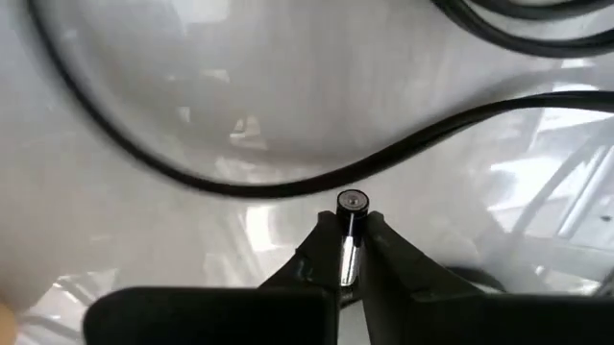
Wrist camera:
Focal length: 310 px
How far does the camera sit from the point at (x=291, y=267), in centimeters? Its depth is about 6.6 cm.
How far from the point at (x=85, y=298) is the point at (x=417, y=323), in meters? Roughly 0.152 m.
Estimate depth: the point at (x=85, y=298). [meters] 0.140 m from the camera.
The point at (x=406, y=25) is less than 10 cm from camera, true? Yep
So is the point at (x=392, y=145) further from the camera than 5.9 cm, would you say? Yep
